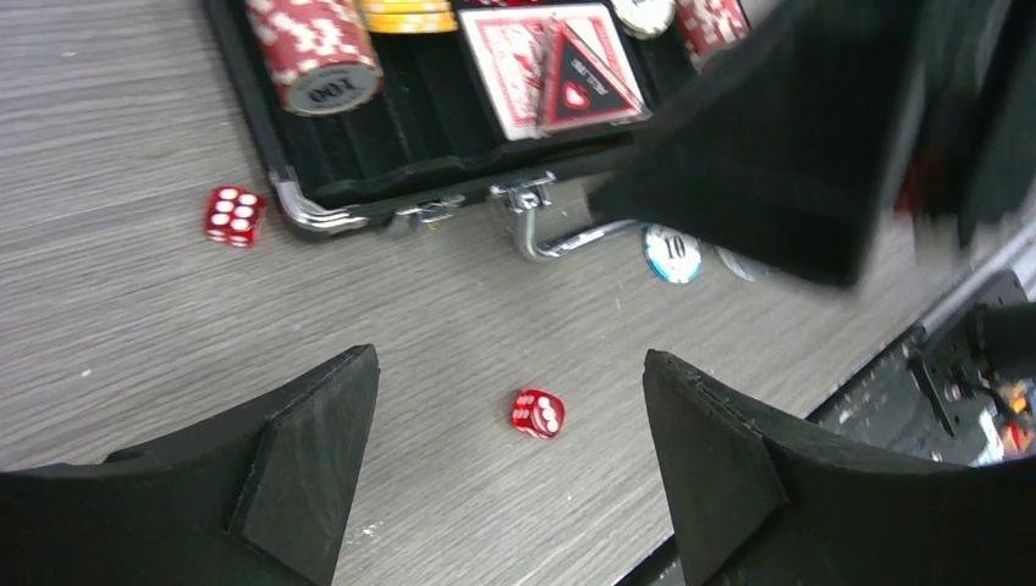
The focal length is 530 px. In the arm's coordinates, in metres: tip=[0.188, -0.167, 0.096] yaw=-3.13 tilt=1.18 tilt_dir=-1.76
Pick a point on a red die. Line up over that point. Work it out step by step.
Red die: pixel (538, 414)
Spot straight below the gripper: (419, 385)
Error right in the picture ≈ 0.049 m
Error up in the picture ≈ -0.012 m
Picture right, in the arm's axes = (cos(yaw), sin(yaw)) = (cos(-3.13), sin(-3.13)) = (-1.000, -0.012)
Picture up, in the arm's axes = (-sin(yaw), cos(yaw)) = (0.012, -1.000)
Move = error right × picture right + error up × picture up = 0.049 × (-1.000, -0.012) + (-0.012) × (0.012, -1.000) = (-0.049, 0.011) m
New position = tip + move = (0.188, -0.167) + (-0.049, 0.011) = (0.139, -0.156) m
Distance to move = √((-0.049)² + 0.011²) = 0.050 m
Lined up before the move (within 0.02 m)? 0.050 ≥ 0.02, so no
